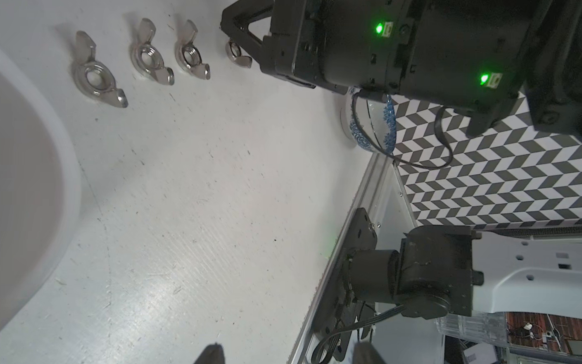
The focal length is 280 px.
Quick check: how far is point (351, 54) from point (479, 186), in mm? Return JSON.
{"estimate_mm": 496}
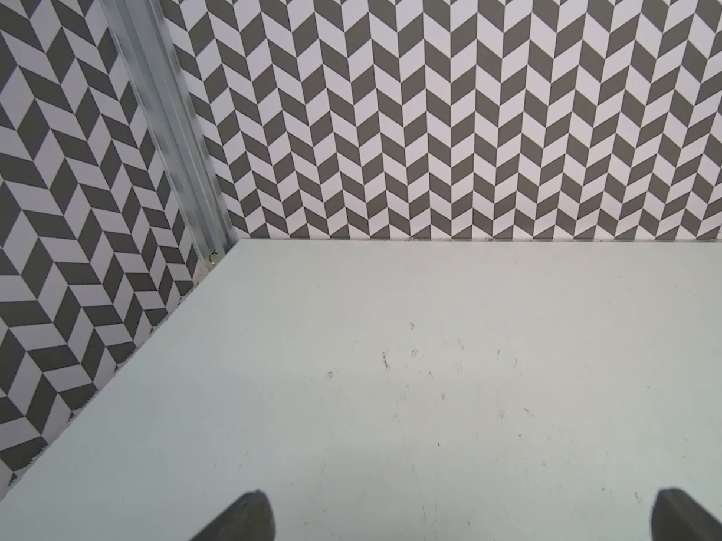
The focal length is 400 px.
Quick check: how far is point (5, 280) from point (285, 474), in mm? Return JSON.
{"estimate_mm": 233}
